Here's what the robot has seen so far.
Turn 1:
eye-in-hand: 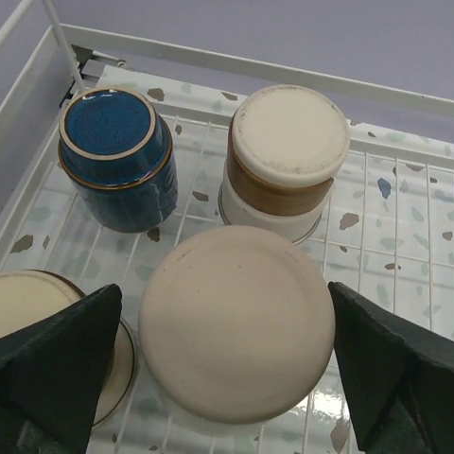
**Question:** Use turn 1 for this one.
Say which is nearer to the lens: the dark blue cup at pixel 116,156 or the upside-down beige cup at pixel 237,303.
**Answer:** The upside-down beige cup is closer to the camera.

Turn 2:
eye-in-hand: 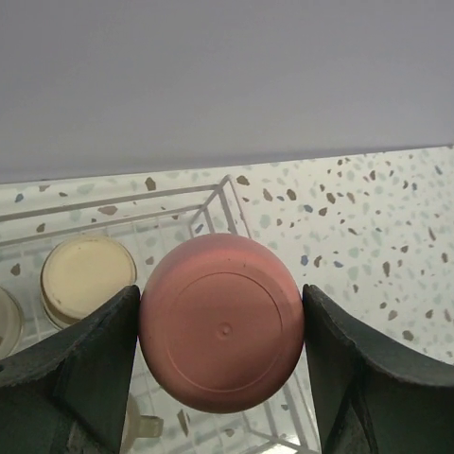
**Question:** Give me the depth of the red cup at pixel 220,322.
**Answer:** Looks like 120 millimetres.

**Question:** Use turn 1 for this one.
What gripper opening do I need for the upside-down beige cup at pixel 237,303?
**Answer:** 58 millimetres, roughly.

